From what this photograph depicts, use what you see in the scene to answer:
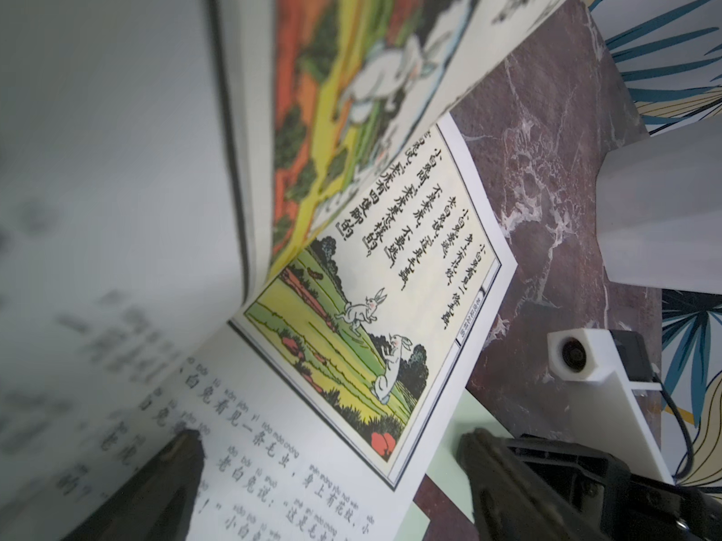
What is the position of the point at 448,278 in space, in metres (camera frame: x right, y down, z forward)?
(0.053, 0.005, 0.195)

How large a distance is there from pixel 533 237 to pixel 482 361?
12.1 cm

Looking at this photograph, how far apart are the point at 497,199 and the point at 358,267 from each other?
14.6cm

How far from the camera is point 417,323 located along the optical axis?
0.574 ft

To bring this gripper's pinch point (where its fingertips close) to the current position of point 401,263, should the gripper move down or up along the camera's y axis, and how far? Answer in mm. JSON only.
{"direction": "up", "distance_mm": 54}

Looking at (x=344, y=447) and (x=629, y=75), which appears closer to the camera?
(x=344, y=447)

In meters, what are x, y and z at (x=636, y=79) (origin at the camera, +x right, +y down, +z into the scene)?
(0.406, -0.267, 0.490)

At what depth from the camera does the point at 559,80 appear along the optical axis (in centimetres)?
32.2

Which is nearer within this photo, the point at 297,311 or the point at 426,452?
the point at 297,311

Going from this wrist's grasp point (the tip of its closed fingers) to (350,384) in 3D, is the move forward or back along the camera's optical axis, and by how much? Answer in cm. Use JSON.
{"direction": "forward", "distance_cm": 4.9}

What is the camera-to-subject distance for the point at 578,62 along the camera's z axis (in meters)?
0.359

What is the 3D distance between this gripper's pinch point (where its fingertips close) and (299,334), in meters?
0.044

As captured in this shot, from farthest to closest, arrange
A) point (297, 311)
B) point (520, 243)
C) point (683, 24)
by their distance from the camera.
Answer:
point (683, 24)
point (520, 243)
point (297, 311)

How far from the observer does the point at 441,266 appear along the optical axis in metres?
0.191

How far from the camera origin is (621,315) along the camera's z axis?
43.4 centimetres

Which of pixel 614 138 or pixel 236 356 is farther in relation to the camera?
pixel 614 138

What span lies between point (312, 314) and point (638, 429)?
21.0 centimetres

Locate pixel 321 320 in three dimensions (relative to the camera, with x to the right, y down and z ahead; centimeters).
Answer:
(-1.8, 2.1, 13.4)

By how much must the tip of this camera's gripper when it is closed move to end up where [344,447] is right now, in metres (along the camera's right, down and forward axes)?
(0.001, 0.027, 0.046)

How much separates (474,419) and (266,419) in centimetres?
15.0

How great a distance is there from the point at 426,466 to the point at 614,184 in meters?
0.368

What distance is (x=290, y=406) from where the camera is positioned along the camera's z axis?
12.5 centimetres

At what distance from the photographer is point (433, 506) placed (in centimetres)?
18.2

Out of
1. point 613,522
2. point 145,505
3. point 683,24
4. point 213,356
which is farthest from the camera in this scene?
point 683,24

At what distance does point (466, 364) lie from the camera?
20.6 cm

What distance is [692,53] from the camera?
0.455 meters

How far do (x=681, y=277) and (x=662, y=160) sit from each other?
115 mm
